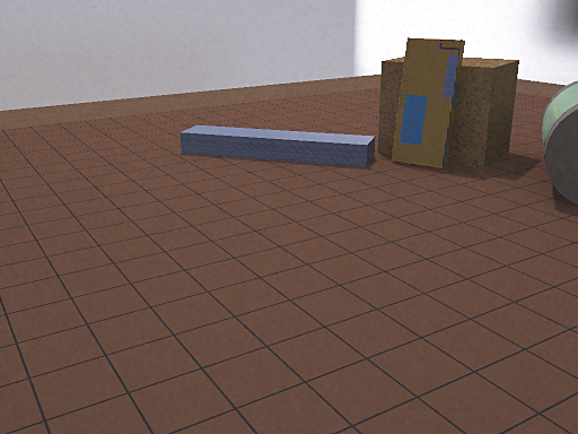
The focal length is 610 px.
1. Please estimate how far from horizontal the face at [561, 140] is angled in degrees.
90
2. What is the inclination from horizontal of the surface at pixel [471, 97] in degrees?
90
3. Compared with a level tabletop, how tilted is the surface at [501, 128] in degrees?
90
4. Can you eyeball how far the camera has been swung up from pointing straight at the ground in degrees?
70
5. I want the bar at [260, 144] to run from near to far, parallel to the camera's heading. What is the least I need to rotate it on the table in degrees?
71
